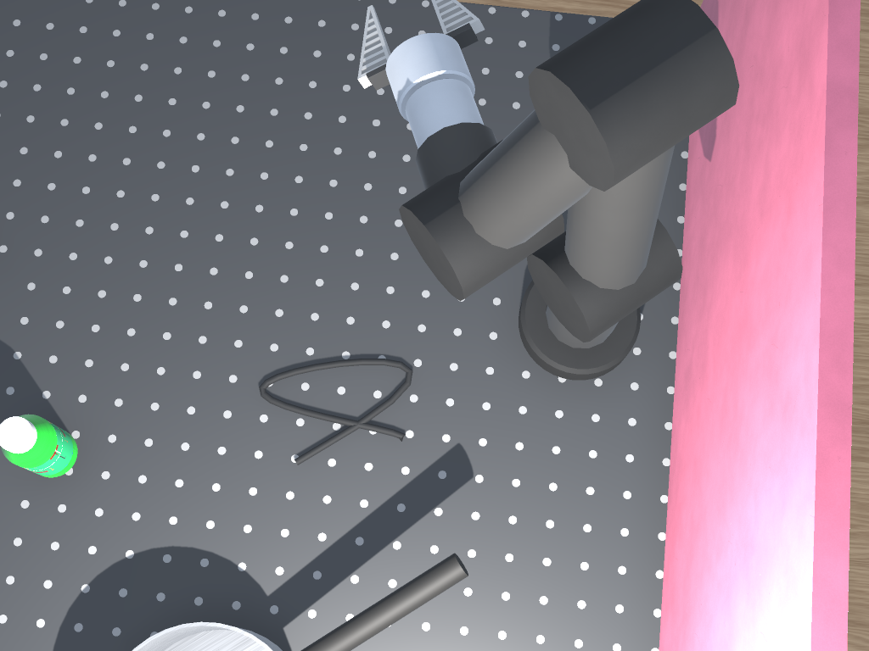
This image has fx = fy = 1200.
What's the straight distance from the spot at pixel (434, 283) over to the bottle seen at (37, 445)? (in cm) About 39.4 cm
How far is the spot at pixel (104, 263) from where the picture was taken? (in cm) About 117.0 cm
Depth to the bottle seen at (37, 445), please. (in cm) About 103.3 cm
How far back from the lens is the spot at pixel (740, 134)? (in cm) About 97.4 cm
Range to the spot at pixel (516, 640)? (in cm) About 108.3 cm
Where along the depth axis is the spot at pixel (434, 283), counting from the camera? (in cm) About 116.7 cm
camera to the spot at pixel (649, 256) distance pls
(in cm) About 94.6 cm
What is the depth value of the spot at pixel (624, 111)? (in cm) About 68.7 cm
